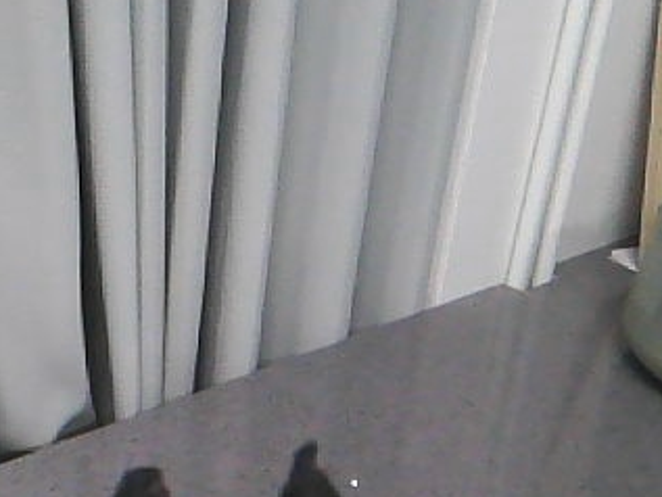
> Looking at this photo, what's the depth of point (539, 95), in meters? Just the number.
1.043
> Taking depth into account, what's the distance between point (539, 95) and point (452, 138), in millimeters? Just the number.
125
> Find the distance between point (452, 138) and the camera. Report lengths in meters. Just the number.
0.974
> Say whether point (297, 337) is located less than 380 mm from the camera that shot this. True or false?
false
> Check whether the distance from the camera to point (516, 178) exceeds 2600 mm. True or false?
false
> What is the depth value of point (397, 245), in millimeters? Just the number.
977
